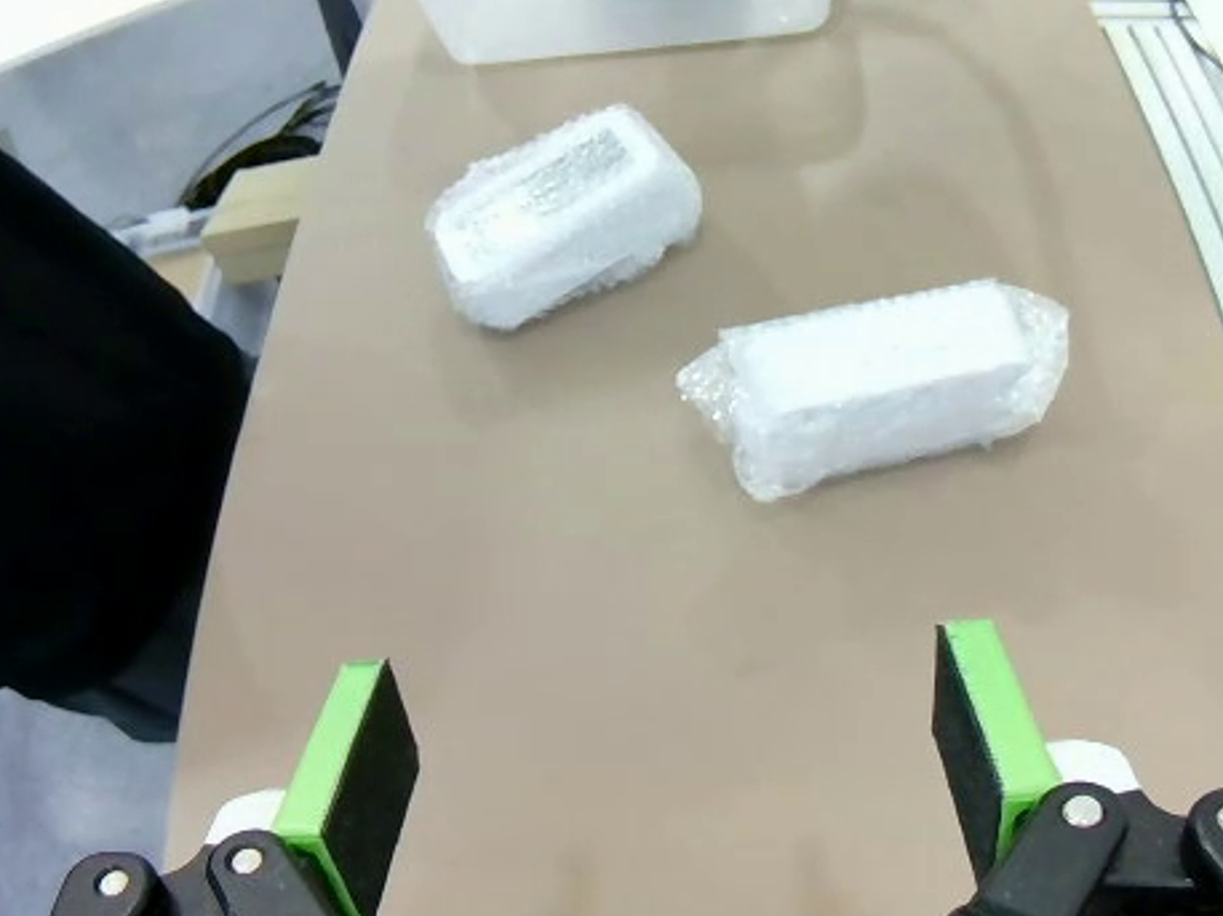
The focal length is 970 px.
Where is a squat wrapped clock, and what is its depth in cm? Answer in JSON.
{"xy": [564, 217], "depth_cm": 53.1}
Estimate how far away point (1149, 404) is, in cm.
48.7
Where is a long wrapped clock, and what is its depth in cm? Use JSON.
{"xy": [877, 388], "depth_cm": 43.0}
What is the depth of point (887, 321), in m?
0.448
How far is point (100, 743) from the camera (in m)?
1.435
